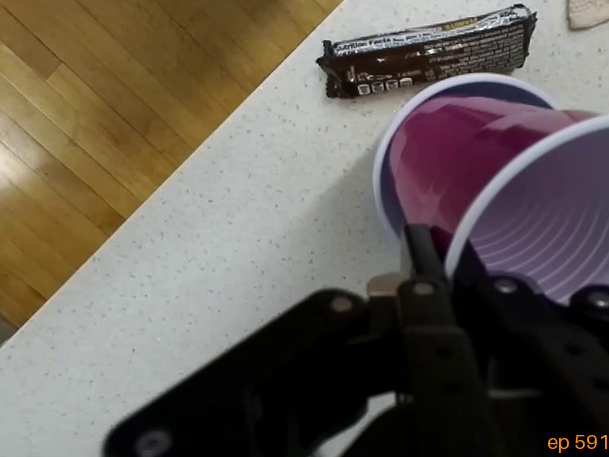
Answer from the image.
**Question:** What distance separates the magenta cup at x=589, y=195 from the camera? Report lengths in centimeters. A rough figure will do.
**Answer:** 21

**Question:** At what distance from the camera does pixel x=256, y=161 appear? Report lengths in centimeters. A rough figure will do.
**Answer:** 38

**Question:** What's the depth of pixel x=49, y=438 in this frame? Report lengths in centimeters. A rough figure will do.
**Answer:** 48

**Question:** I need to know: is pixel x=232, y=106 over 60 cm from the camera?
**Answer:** yes

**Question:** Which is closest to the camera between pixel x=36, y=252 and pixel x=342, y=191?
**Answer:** pixel x=342, y=191

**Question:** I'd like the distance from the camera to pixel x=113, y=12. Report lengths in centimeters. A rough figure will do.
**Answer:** 113

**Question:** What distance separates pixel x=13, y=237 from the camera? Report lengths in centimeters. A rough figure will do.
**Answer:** 132

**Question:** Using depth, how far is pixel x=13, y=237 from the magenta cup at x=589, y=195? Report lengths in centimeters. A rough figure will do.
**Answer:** 133

